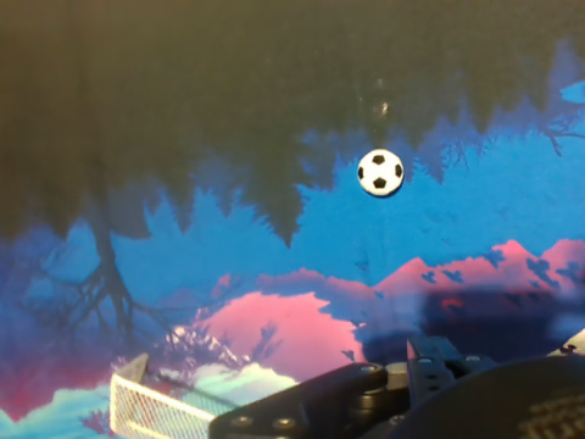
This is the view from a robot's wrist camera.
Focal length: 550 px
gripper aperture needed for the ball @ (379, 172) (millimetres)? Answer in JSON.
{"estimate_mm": 35}
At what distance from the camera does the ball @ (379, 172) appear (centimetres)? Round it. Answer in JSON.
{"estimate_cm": 42}
